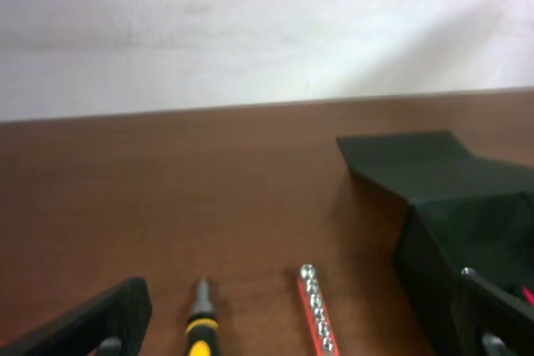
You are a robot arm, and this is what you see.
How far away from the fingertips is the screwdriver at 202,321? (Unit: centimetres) 20.8
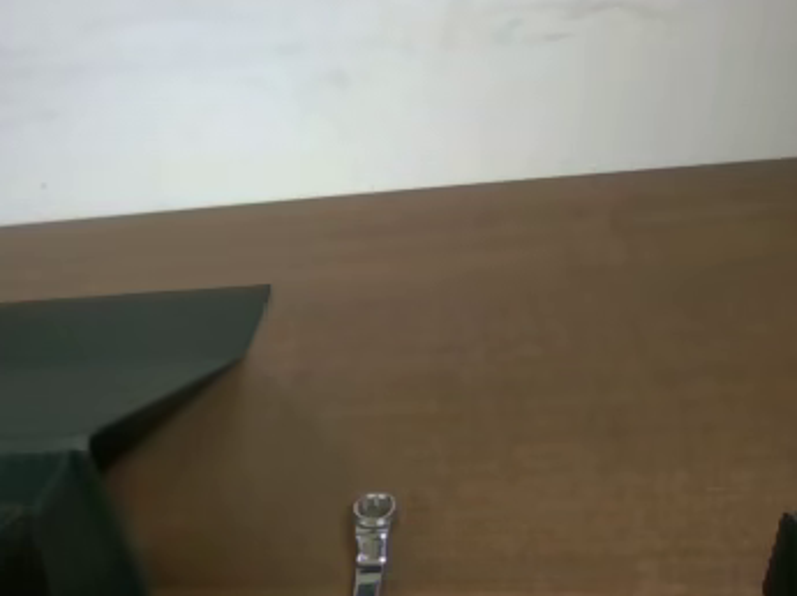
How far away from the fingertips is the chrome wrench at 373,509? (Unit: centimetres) 23.7
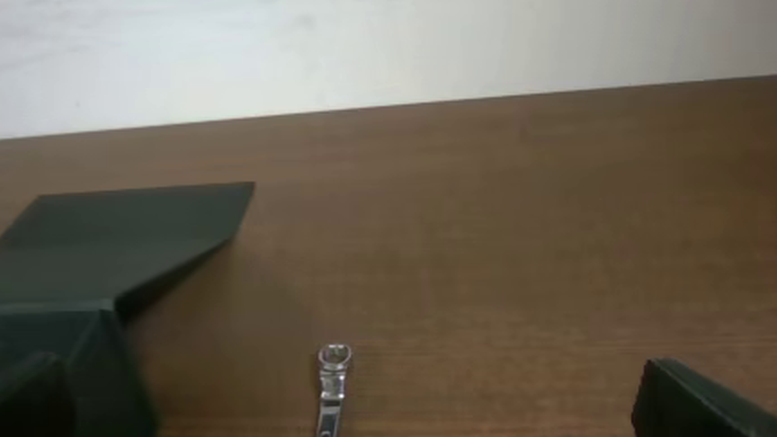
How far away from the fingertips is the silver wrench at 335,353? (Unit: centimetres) 23.9
